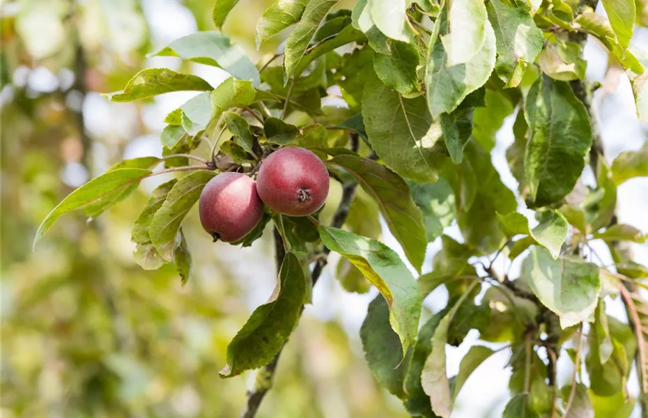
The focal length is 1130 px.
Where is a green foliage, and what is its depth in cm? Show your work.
Pixel: (269, 322)
Endpoints: (234, 375), (301, 267)
Span in the image = √((301 − 234)² + (375 − 267)²) = 127 px
Physical span ≈ 8.7 cm
Depth = focal length × physical span / span in the image = 1130 × 8.7 / 127 = 77.4 cm
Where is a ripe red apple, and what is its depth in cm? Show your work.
Pixel: (292, 182)
Endpoints: (258, 171), (327, 191)
Span in the image = √((327 − 258)² + (191 − 171)²) = 72 px
Physical span ≈ 4.6 cm
Depth = focal length × physical span / span in the image = 1130 × 4.6 / 72 = 72.2 cm
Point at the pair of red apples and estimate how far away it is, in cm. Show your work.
Pixel: (270, 187)
Endpoints: (201, 218), (326, 169)
Span in the image = √((326 − 201)² + (218 − 169)²) = 134 px
Physical span ≈ 8.6 cm
Depth = focal length × physical span / span in the image = 1130 × 8.6 / 134 = 72.5 cm
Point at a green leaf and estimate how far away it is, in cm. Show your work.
Pixel: (554, 140)
Endpoints: (552, 203), (557, 81)
Span in the image = √((557 − 552)² + (203 − 81)²) = 122 px
Physical span ≈ 8.5 cm
Depth = focal length × physical span / span in the image = 1130 × 8.5 / 122 = 78.7 cm
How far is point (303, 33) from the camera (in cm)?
71.9
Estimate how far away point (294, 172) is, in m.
0.711
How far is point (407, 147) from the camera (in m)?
0.767
